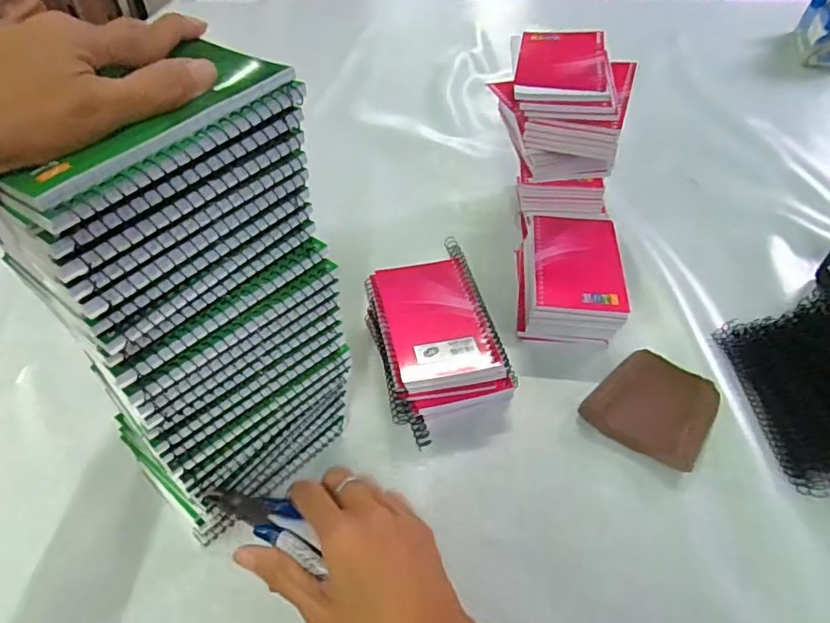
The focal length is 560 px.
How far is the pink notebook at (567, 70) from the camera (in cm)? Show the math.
Opposite edges: (516, 66), (607, 66)
Real size ≈ 8.6 cm
Apparent size = 607 - 516 = 91 px
Distance = focal length × real size / apparent size = 560 × 8.6 / 91 = 52.9 cm
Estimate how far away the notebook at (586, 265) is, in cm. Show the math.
Opposite edges: (533, 265), (622, 265)
Real size ≈ 8.3 cm
Apparent size = 622 - 533 = 89 px
Distance = focal length × real size / apparent size = 560 × 8.3 / 89 = 52.2 cm
